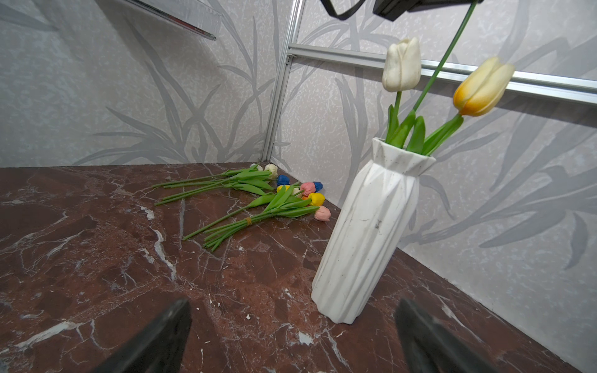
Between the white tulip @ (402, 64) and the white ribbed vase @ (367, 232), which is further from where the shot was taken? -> the white ribbed vase
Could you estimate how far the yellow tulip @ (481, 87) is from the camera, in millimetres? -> 194 millimetres
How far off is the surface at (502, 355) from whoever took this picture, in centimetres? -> 33.5 centimetres
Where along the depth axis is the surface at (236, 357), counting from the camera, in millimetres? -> 234 millimetres
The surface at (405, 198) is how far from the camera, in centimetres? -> 23.2 centimetres
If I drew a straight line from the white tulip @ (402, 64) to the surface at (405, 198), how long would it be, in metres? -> 0.127 metres
